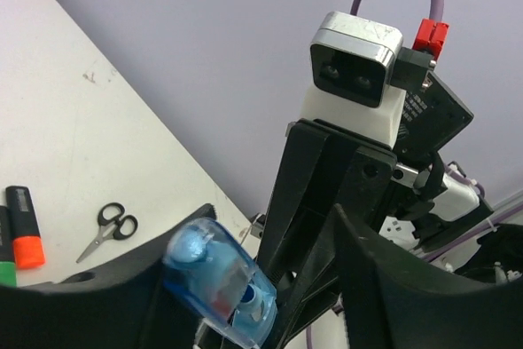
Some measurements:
Q1. If this photo were cut into a left photo and a right photo, which one, right or left, would the scissors mostly fit into?
A1. left

Q2. Measuring x from the photo's centre, increasing to the right, is the scissors's horizontal error negative or positive?
A2. negative

